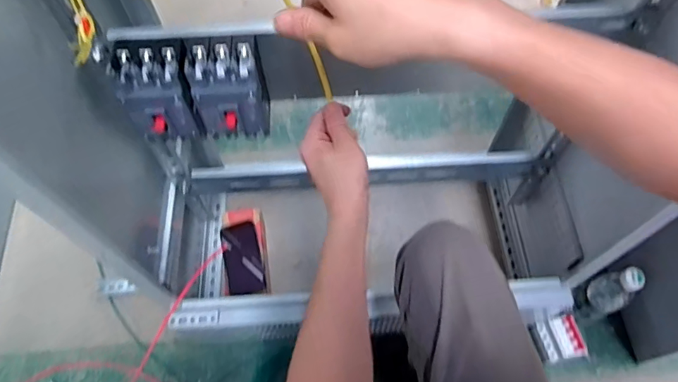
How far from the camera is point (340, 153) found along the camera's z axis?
19.54 inches

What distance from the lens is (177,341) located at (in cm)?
92.7

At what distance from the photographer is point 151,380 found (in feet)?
2.90

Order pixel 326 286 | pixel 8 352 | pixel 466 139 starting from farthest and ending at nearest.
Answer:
pixel 466 139 → pixel 8 352 → pixel 326 286

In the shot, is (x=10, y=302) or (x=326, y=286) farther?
(x=10, y=302)

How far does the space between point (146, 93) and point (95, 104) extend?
12.1 centimetres

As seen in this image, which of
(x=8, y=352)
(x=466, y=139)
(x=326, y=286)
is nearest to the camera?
(x=326, y=286)

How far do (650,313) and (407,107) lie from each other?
68.3cm

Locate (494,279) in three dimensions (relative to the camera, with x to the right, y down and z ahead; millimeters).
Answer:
(186, 106, 565)

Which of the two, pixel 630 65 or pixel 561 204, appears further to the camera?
pixel 561 204

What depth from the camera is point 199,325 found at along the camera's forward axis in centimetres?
76.9

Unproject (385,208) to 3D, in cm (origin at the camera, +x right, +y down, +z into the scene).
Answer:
(11.0, 4.3, 112.1)

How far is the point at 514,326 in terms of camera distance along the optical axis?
55.1 cm

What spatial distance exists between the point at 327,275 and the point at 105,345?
69.5 centimetres

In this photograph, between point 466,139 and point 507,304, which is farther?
point 466,139

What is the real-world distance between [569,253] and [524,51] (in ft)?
2.01

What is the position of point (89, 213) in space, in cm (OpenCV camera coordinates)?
(-33.2, 3.0, 62.7)

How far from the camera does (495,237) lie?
1.04 meters

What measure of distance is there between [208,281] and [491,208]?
2.097 feet

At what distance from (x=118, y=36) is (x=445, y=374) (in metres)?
0.53

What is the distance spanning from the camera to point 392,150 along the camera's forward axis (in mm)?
1137

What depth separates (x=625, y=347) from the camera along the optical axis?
0.93 meters

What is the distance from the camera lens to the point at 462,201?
106.8cm
